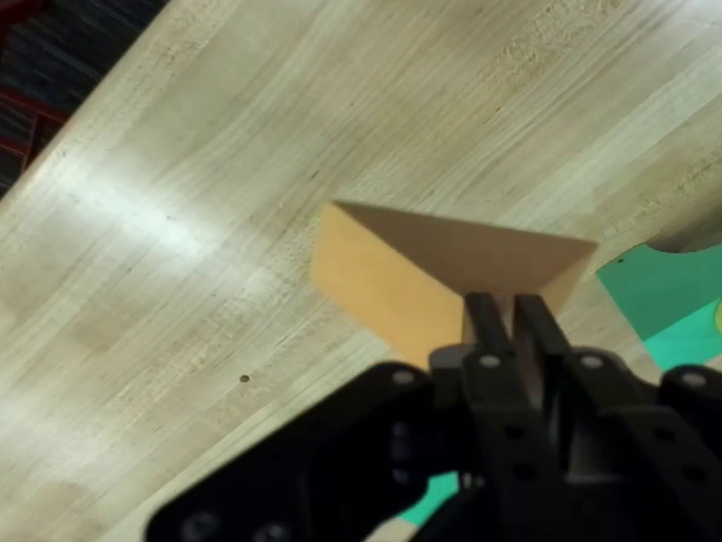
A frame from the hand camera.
Prompt: Depth ordering question: the point at (225, 396) in front of the point at (640, 257) relative to the camera? Answer yes or no.
Response: No

Prompt: What's the depth of the point at (280, 84) in this frame? Roughly is fine. Tell me briefly.
Response: 320 mm or so.

Prompt: Tell me how far it is between the point at (280, 84) and the point at (592, 311). Roughly is fine. Tell me briefly.
Response: Roughly 246 mm.

Prompt: What's the range from the camera to the point at (39, 48)? Roughly is fine. Tell me briefly.
Response: About 1206 mm from the camera.

